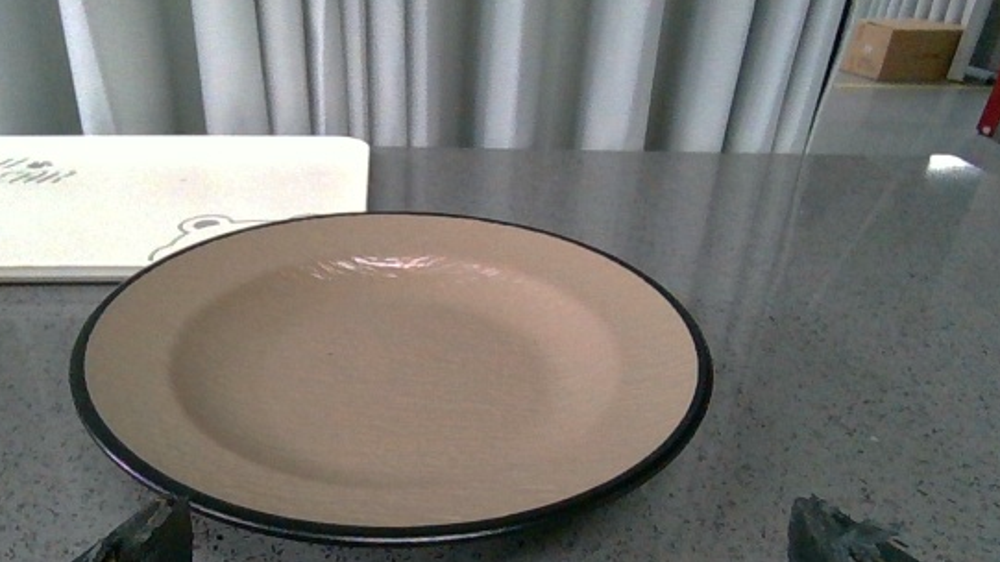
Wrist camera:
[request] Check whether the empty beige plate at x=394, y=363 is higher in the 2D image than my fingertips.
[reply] yes
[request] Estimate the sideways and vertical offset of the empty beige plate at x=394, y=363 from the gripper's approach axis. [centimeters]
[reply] 1.7 cm left, 9.1 cm down
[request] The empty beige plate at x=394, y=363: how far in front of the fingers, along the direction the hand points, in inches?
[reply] approximately 7.6 in
